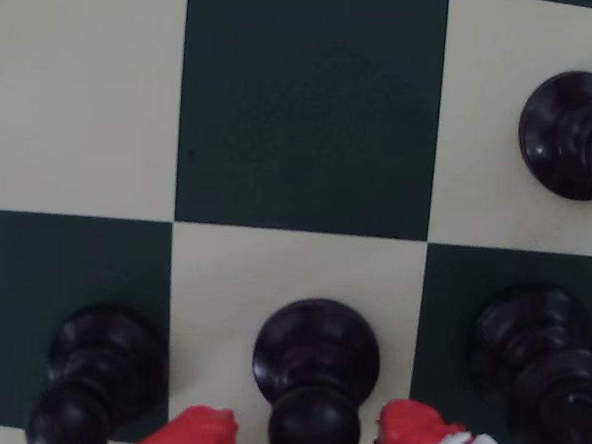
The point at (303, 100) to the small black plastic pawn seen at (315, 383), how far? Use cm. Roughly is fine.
4
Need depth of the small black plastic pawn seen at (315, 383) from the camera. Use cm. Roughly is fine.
11
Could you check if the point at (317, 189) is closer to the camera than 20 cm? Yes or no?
yes
